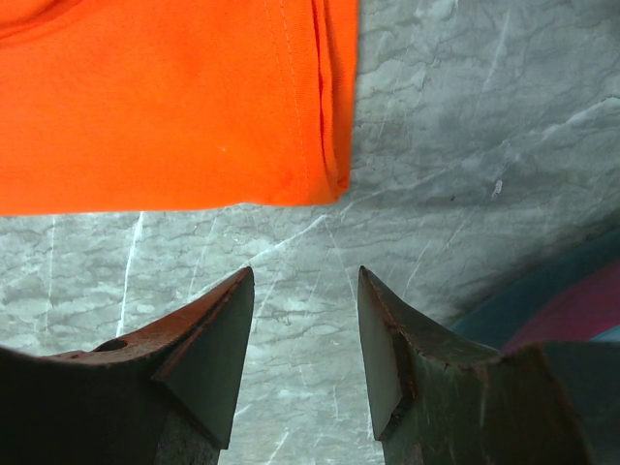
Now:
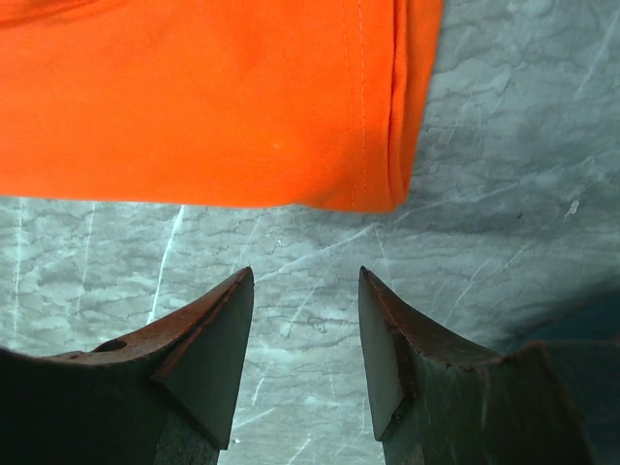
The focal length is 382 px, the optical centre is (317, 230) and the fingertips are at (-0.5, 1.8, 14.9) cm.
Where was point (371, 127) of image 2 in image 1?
[306, 126]
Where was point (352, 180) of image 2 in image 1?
[295, 176]
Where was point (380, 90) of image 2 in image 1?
[310, 92]
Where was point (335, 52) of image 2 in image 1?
[267, 61]
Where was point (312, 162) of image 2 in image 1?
[257, 161]
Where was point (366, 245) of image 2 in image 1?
[318, 237]
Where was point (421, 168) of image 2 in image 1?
[359, 160]
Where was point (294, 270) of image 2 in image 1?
[254, 267]
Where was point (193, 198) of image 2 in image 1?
[149, 204]
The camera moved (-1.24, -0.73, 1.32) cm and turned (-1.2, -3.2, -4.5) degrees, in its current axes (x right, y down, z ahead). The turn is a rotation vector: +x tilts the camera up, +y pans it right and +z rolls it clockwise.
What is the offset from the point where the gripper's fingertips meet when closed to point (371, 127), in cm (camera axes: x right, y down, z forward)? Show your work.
Match in image 1: (306, 126)
Lens distortion: small
Corrected for the turn = (306, 126) rotated by (1.2, 3.2, 4.5) degrees = (336, 118)
Shift in x = 336 − 371 = -35 px
Pixels from centre = 336 − 317 = 19 px
Depth = (focal length × move right − pixels from centre × move ahead) ÷ shift = (382 × (-1.24) − 19 × 1.32) ÷ (-35) = (-473.68 − 25.08) ÷ (-35) = -498.76 ÷ (-35) = 14.3 cm
Right of the camera = (x − centre x) × depth ÷ focal length = (371 − 317) × 14.3 ÷ 382 = 2.0 cm
Down from the camera = (y − centre y) × depth ÷ focal length = (127 − 230) × 14.3 ÷ 382 = -3.9 cm
Offset = (right, down, depth) − fingertips = (2.0, -3.9, 14.3) − (-0.5, 1.8, 14.9) = (2.5, -5.7, -0.6) cm
Between the fingers? no
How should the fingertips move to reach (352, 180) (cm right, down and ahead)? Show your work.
Match in image 1: (295, 176)
Lens distortion: small
Corrected for the turn = (295, 176) rotated by (1.2, 3.2, 4.5) degrees = (321, 167)
Shift in x = 321 − 352 = -31 px
Pixels from centre = 321 − 317 = 4 px
Depth = (focal length × move right − pixels from centre × move ahead) ÷ shift = (382 × (-1.24) − 4 × 1.32) ÷ (-31) = (-473.68 − 5.28) ÷ (-31) = -478.96 ÷ (-31) = 15.5 cm
Right of the camera = (x − centre x) × depth ÷ focal length = (352 − 317) × 15.5 ÷ 382 = 1.4 cm
Down from the camera = (y − centre y) × depth ÷ focal length = (180 − 230) × 15.5 ÷ 382 = -2.0 cm
Offset = (right, down, depth) − fingertips = (1.4, -2.0, 15.5) − (-0.5, 1.8, 14.9) = (1.9, -3.8, 0.6) cm
Between the fingers? no
